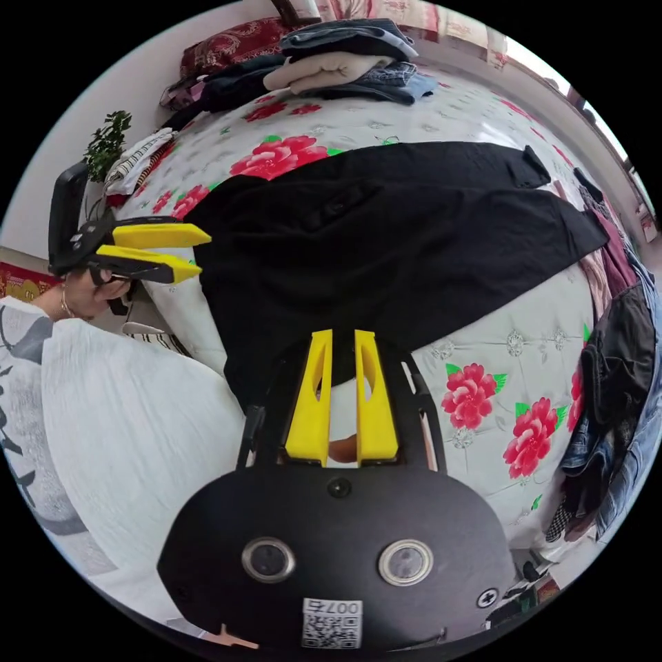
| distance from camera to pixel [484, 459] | 7 inches |
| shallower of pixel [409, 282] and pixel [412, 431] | pixel [412, 431] |
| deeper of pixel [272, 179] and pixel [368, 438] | pixel [272, 179] |
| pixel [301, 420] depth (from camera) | 3 inches |
